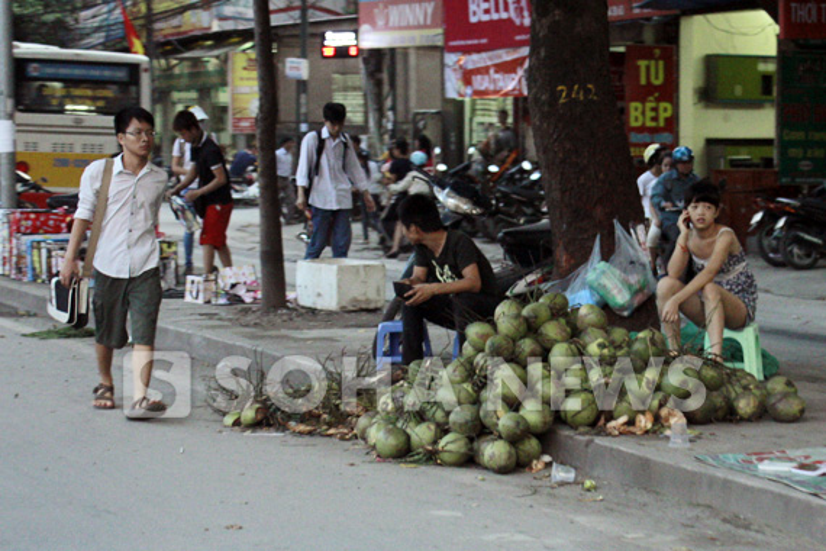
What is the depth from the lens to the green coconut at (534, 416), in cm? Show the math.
Opposite edges: (527, 398), (547, 432)
True size across the view ≈ 17.9 cm
Size in the image = √((547 - 527)² + (432 - 398)²) = 39 px
Focal length ≈ 1980 px
Depth = focal length · true size / size in the image = 1980 · 17.9 / 39 = 908.8 cm
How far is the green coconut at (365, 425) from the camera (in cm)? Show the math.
Opposite edges: (373, 411), (357, 437)
True size across the view ≈ 15.6 cm
Size in the image = √((373 - 357)² + (437 - 411)²) = 31 px
Depth = focal length · true size / size in the image = 1980 · 15.6 / 31 = 996.4 cm
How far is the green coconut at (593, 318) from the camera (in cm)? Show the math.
Opposite edges: (575, 317), (607, 317)
True size across the view ≈ 16.0 cm
Size in the image = 607 - 575 = 32 px
Depth = focal length · true size / size in the image = 1980 · 16.0 / 32 = 990.0 cm
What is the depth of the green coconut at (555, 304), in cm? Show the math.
Opposite edges: (539, 300), (568, 300)
True size across the view ≈ 15.2 cm
Size in the image = 568 - 539 = 29 px
Depth = focal length · true size / size in the image = 1980 · 15.2 / 29 = 1037.8 cm
